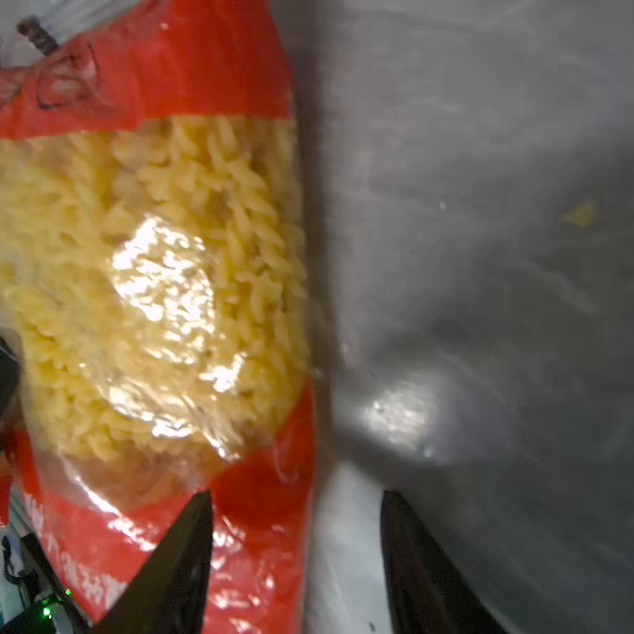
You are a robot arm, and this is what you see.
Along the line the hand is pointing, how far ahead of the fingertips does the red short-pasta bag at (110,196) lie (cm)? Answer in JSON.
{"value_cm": 2.2}

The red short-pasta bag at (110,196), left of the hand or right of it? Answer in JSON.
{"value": "left"}

